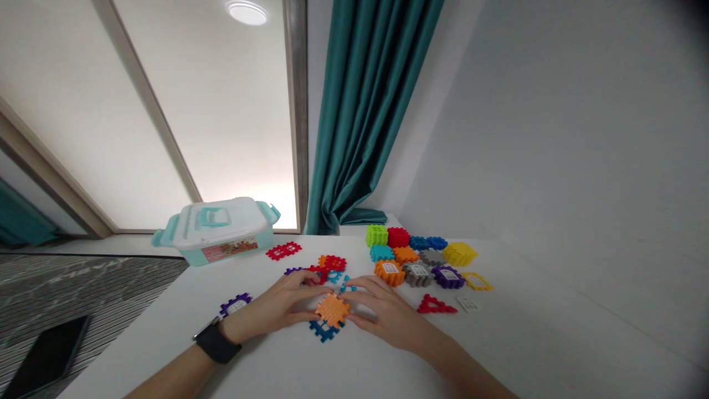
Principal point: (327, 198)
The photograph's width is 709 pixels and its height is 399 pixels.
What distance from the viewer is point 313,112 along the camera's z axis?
0.87 meters

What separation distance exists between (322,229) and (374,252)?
2.666ft

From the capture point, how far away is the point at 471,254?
443 millimetres

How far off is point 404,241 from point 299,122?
34.02 inches

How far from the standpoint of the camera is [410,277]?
38.7cm

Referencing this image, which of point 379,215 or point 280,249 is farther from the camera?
point 379,215

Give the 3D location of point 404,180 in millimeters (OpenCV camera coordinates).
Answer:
(502, -159, 1125)

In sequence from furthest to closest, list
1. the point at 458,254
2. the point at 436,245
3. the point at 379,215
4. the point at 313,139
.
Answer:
the point at 379,215 > the point at 313,139 > the point at 436,245 > the point at 458,254

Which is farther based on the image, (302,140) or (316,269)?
(302,140)

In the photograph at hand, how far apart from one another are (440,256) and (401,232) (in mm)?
122

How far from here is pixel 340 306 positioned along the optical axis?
11.74 inches

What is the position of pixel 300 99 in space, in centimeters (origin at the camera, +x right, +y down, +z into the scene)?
(-13.1, -63.0, 82.2)

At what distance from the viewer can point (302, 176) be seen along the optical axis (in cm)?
107.2

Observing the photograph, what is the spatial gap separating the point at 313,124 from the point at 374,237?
2.625 feet

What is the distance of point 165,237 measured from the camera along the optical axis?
366 mm

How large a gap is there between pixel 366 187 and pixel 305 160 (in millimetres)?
414

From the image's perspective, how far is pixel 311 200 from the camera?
3.328ft

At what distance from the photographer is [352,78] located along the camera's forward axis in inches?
25.90

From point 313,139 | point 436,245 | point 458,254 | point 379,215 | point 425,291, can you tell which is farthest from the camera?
point 379,215

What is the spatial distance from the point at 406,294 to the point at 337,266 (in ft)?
0.54

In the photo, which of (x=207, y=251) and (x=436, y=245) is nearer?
(x=207, y=251)

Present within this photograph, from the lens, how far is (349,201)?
1099 millimetres

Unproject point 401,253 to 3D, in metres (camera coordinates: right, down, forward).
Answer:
(0.194, 0.191, 0.455)
